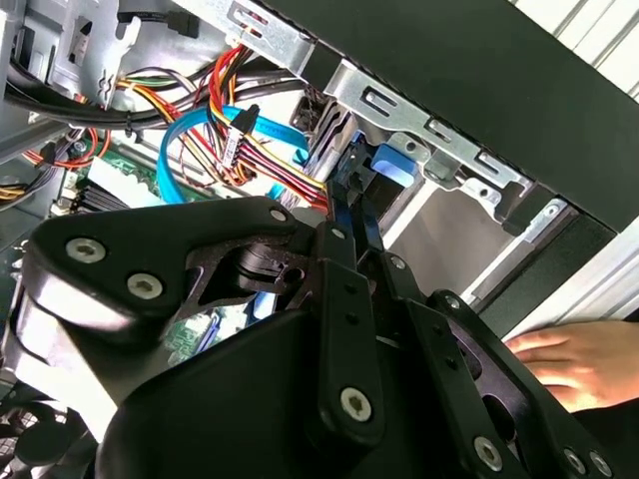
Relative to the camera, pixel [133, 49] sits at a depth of 11 inches.
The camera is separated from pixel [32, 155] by 10 inches.
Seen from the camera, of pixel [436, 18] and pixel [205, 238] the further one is pixel [436, 18].
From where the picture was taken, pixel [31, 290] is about 3 inches away.
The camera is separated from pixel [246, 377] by 3 inches.
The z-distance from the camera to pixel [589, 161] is 5 inches.
